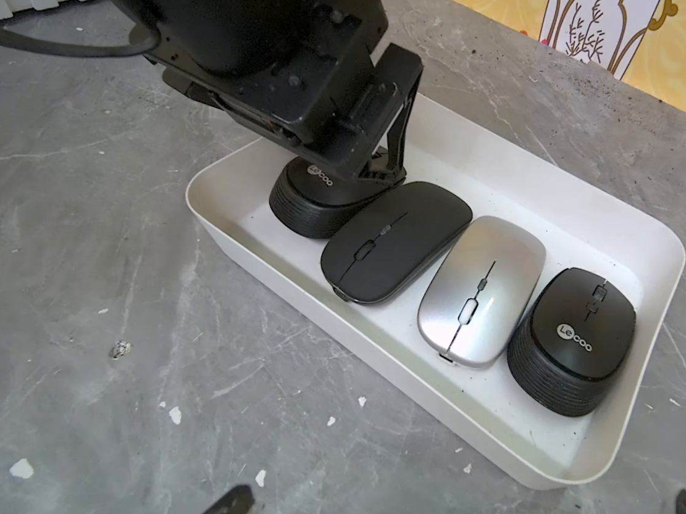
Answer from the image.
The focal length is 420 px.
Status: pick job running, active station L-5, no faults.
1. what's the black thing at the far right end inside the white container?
It's a black Lecoo computer mouse.
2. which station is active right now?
Station L-5
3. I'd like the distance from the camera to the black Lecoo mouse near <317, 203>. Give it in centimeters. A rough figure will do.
28 centimeters
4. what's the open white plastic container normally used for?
It's used for holding and organizing small items.
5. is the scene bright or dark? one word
Bright
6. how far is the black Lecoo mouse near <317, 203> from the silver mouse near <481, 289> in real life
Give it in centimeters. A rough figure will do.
12 centimeters
